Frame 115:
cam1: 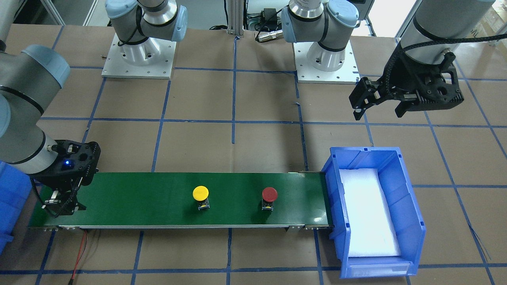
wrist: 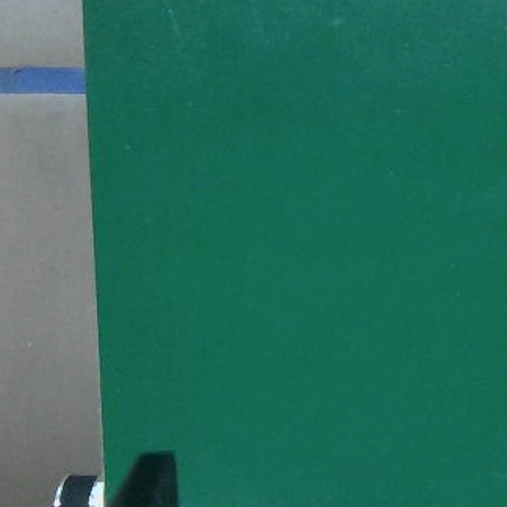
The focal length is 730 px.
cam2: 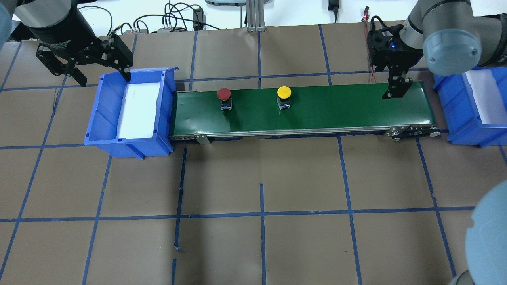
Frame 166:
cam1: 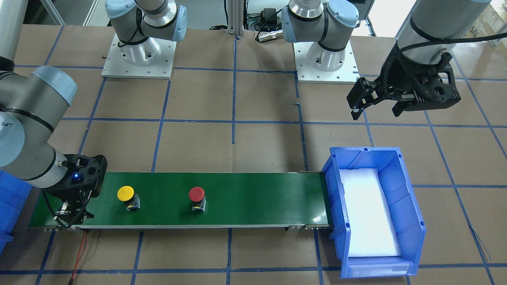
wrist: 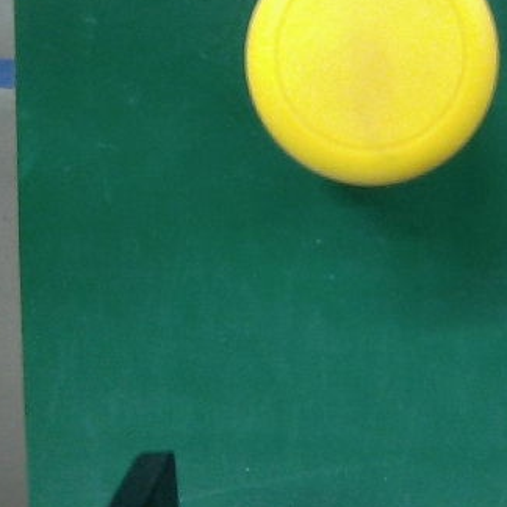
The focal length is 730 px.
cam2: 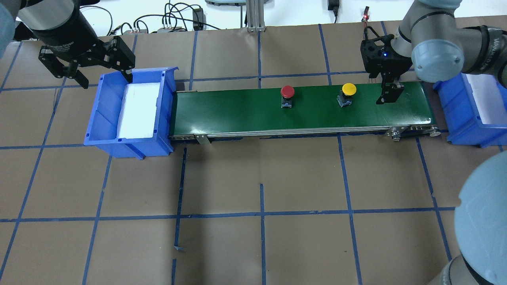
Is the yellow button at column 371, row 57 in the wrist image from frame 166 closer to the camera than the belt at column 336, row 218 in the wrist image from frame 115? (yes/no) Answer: yes
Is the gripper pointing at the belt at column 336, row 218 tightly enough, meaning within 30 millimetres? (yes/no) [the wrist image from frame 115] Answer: no
